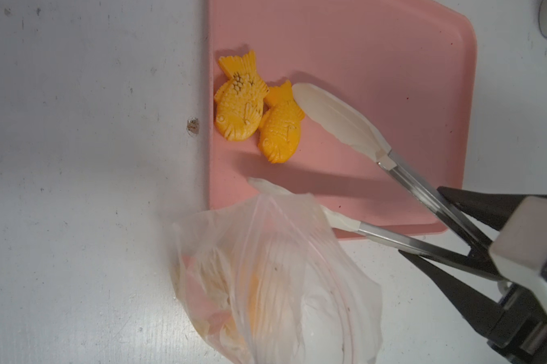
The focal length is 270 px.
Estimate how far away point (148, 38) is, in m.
0.19
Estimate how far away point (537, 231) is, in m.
0.12
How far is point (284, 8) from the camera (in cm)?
22.7
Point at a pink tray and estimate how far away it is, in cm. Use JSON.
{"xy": [336, 28], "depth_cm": 24.9}
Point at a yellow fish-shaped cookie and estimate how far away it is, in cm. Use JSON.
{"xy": [239, 96], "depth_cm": 20.6}
